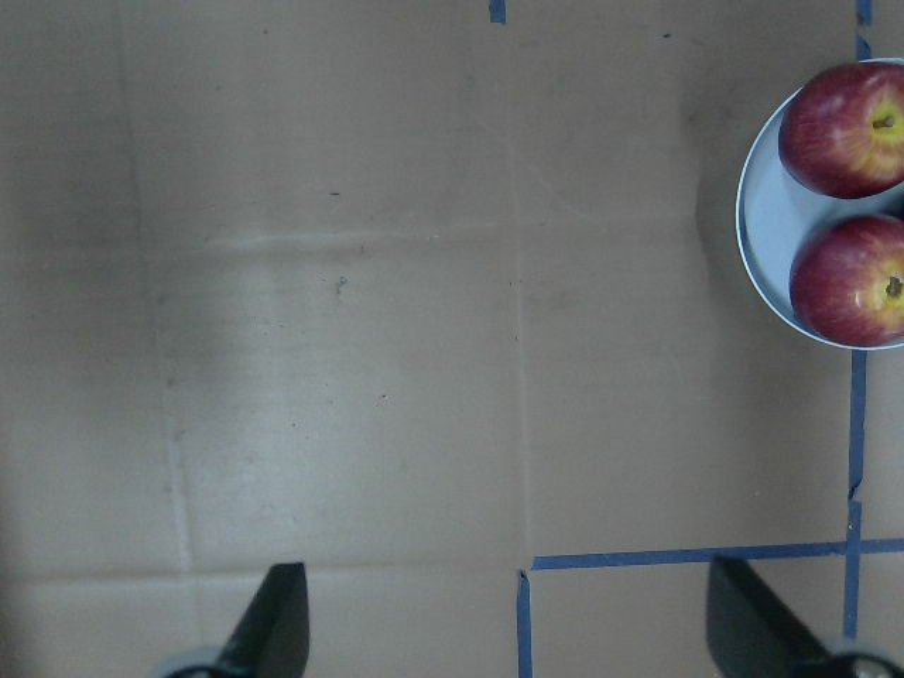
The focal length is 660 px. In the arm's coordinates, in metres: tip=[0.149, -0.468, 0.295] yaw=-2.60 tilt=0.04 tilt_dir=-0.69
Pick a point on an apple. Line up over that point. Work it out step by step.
Apple: pixel (842, 123)
Going straight down, the gripper lands at: (482, 395)
Gap right in the picture ~ 0.203 m
Gap up in the picture ~ 0.160 m
Picture right, in the arm's axes = (cos(yaw), sin(yaw)) = (cos(-2.60), sin(-2.60)) = (-0.857, -0.516)
Picture up, in the arm's axes = (-sin(yaw), cos(yaw)) = (0.516, -0.857)
Move = gap right * picture right + gap up * picture up = 0.203 * (-0.857, -0.516) + 0.160 * (0.516, -0.857) = (-0.091, -0.242) m
Target = tip + move = (0.149, -0.468) + (-0.091, -0.242) = (0.058, -0.710) m
Distance to move = sqrt((-0.091)**2 + (-0.242)**2) = 0.259 m
Lined up before moving (within 0.02 m)? 0.259 >= 0.02, so no
